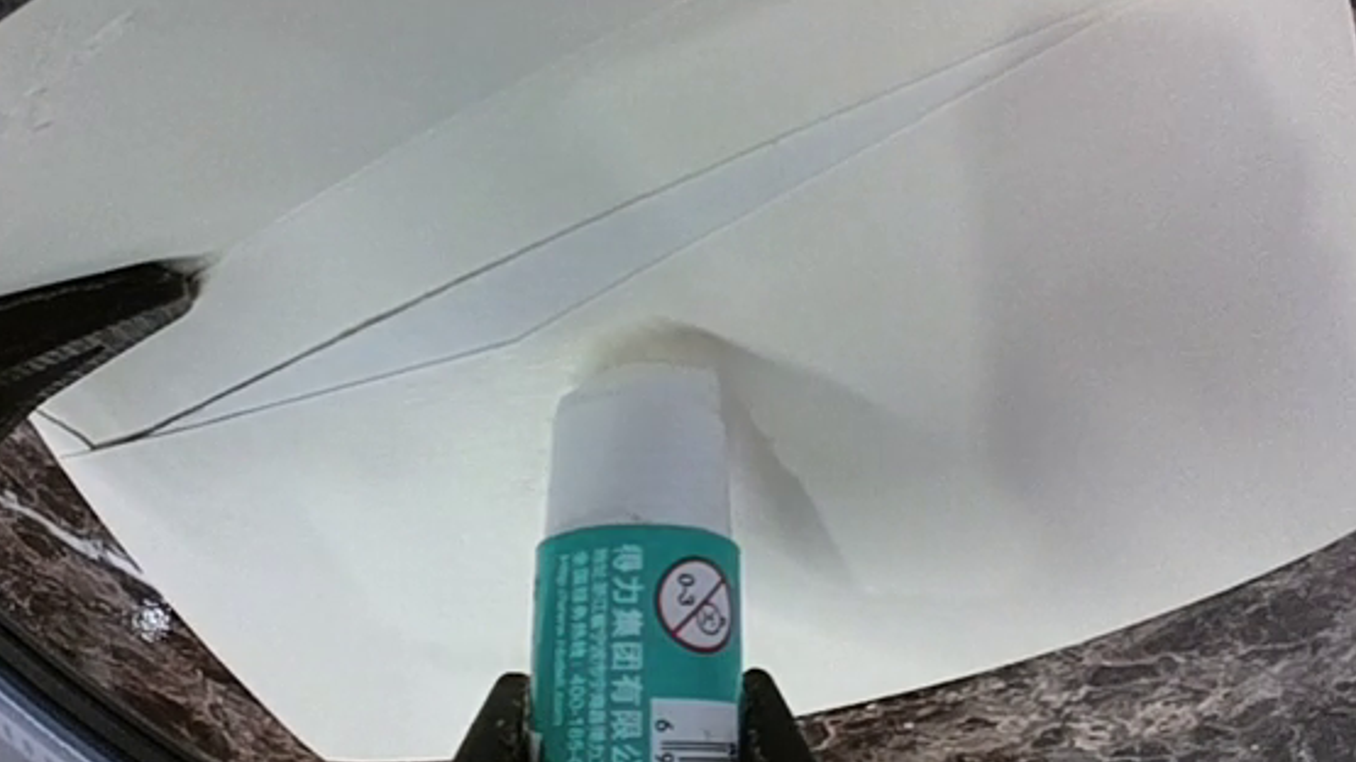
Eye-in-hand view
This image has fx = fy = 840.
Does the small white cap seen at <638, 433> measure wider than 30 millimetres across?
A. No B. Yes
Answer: A
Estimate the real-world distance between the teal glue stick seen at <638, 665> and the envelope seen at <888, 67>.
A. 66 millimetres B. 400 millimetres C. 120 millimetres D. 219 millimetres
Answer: A
